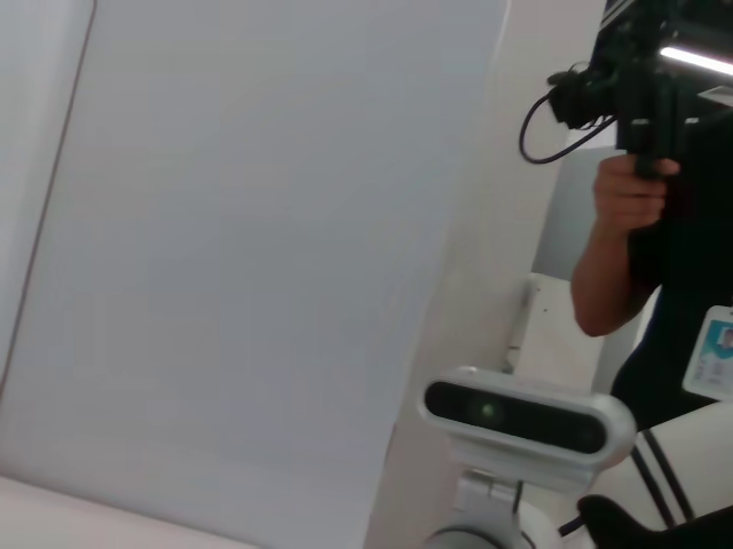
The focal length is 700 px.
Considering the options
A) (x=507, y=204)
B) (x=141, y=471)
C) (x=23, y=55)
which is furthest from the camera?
(x=507, y=204)

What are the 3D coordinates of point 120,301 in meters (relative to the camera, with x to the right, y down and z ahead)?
(-0.225, 0.022, 0.664)

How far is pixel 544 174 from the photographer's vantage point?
1.647 metres

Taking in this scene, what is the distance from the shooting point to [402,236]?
663mm

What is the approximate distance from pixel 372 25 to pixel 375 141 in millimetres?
106

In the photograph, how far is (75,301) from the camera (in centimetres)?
66.3

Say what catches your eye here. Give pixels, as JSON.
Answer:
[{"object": "person", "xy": [641, 230]}]

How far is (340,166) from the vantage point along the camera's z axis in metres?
0.658

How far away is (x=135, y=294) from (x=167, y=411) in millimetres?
116

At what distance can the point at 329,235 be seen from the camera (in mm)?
662

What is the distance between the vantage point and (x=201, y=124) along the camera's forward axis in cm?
65.5

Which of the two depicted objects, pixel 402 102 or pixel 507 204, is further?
pixel 507 204

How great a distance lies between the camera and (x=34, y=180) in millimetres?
636

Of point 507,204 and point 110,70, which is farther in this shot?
point 507,204

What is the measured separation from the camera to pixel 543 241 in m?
1.999

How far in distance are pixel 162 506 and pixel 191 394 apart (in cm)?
11.3

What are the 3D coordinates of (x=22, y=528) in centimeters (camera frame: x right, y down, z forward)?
(-28.4, 21.3, 59.5)

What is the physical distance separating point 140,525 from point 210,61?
1.439ft
